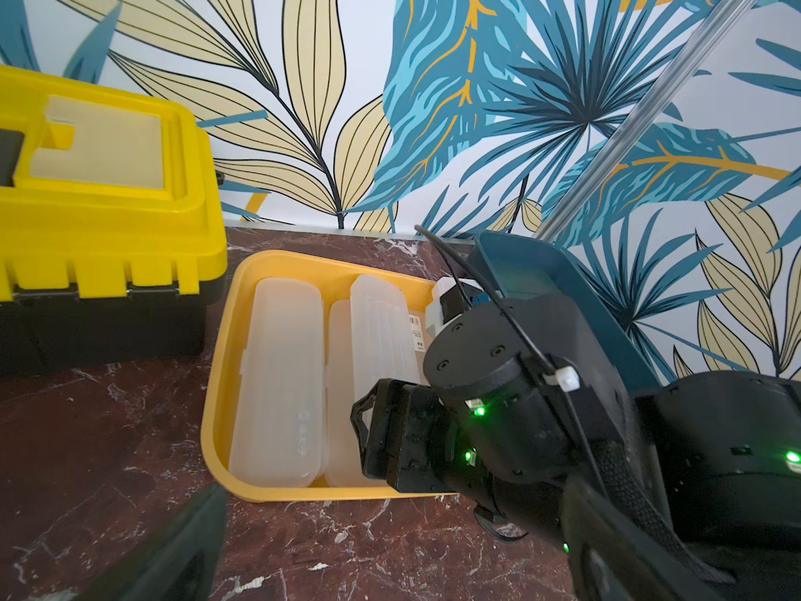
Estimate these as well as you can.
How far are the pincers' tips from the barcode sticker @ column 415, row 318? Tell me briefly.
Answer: My estimate: 14.8 in.
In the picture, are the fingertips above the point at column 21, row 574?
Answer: Yes.
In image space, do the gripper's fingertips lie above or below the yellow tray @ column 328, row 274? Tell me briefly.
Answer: In the camera image, the gripper's fingertips are below the yellow tray @ column 328, row 274.
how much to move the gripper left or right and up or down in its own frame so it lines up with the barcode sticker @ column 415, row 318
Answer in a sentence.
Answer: The gripper should go 1.3 in to the right and 5.7 in down.
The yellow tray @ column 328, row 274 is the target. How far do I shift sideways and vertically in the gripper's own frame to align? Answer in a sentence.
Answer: To line the gripper up with the yellow tray @ column 328, row 274 in its own frame, it should move 3.1 in to the left and 2.9 in down.
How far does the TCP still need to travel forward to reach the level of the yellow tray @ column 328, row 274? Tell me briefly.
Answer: Close to 12.8 in.
